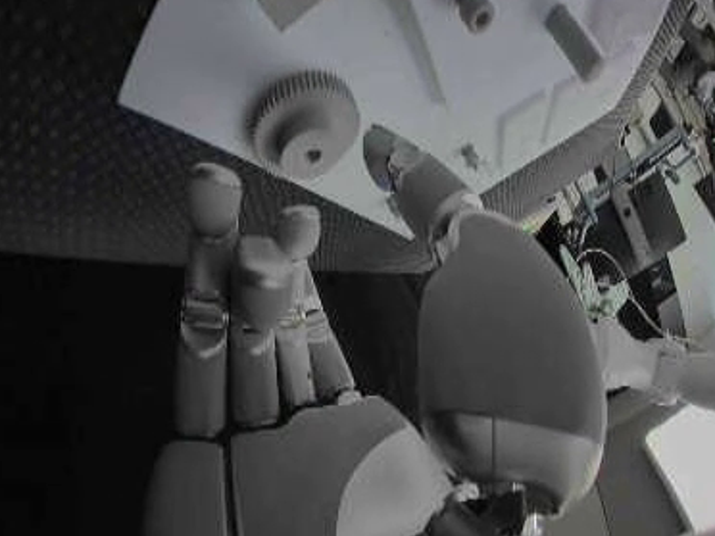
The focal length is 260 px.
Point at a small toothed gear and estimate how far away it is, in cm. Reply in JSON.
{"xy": [306, 121], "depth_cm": 11.8}
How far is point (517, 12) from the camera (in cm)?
9.7
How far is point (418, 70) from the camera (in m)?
0.13
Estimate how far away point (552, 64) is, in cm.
15.4
